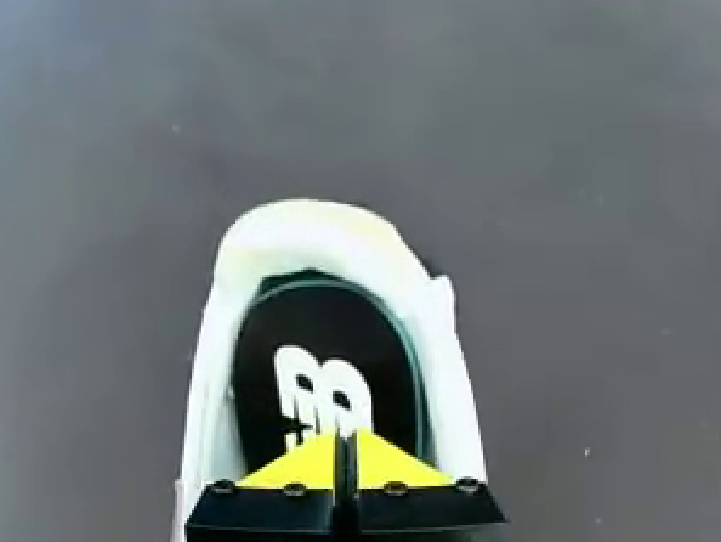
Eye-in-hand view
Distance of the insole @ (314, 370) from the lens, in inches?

It's roughly 5.6 inches from the lens.

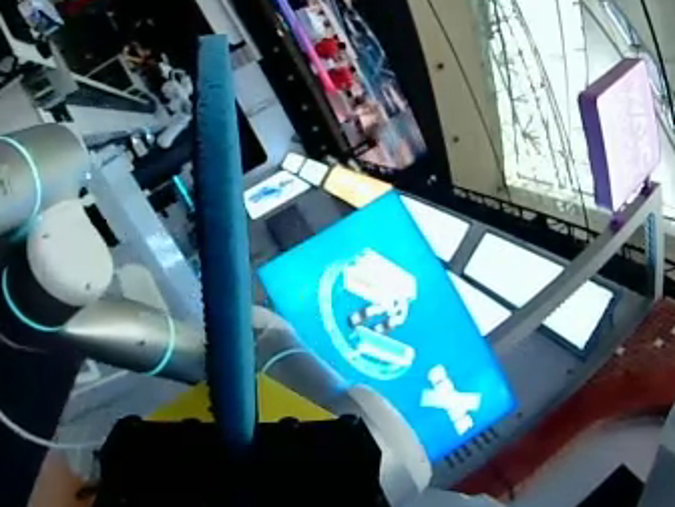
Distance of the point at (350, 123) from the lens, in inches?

It's roughly 254.2 inches from the lens.

